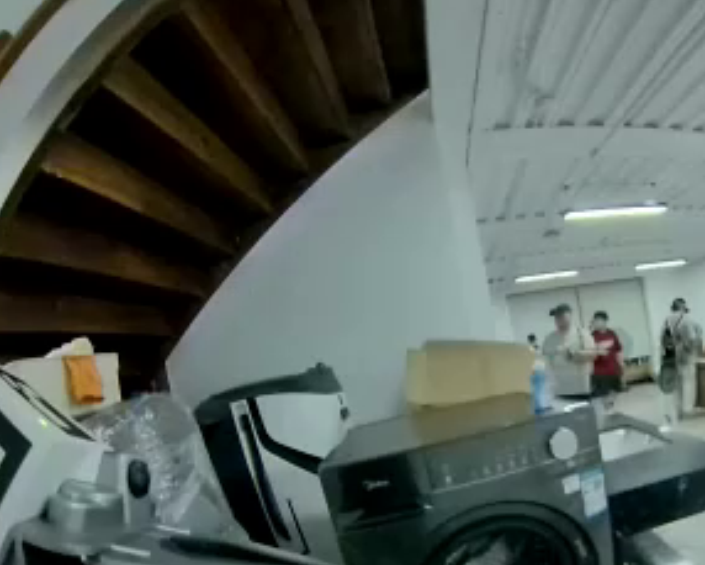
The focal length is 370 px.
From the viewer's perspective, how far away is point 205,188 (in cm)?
177.5

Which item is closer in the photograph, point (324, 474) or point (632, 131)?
point (324, 474)

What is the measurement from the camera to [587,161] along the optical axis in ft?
9.724

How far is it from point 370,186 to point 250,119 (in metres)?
0.681

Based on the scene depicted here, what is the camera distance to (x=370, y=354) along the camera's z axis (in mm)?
1849

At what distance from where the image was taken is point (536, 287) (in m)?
4.815

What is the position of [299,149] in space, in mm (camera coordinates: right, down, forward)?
(-270, -642, 1971)

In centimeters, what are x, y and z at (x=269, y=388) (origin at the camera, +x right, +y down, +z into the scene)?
(-33.6, 39.4, 149.5)

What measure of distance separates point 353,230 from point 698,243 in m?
5.253

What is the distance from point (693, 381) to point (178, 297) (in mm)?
5035

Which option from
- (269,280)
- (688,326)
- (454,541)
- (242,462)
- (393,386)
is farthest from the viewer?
(688,326)

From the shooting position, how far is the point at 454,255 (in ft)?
6.206

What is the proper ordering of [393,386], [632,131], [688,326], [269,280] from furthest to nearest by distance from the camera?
[688,326]
[632,131]
[269,280]
[393,386]

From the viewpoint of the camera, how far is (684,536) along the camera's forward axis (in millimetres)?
1199

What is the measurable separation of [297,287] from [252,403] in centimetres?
68.8

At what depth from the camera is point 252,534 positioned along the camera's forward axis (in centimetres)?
130.7

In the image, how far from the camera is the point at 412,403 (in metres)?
1.228

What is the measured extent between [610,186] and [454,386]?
3416 mm

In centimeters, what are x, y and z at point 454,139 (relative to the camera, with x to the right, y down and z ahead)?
(60.0, -95.1, 246.0)

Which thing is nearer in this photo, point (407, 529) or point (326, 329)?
point (407, 529)

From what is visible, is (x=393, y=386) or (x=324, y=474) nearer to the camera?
(x=324, y=474)

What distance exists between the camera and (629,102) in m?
2.188

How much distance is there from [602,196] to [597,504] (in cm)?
398.7
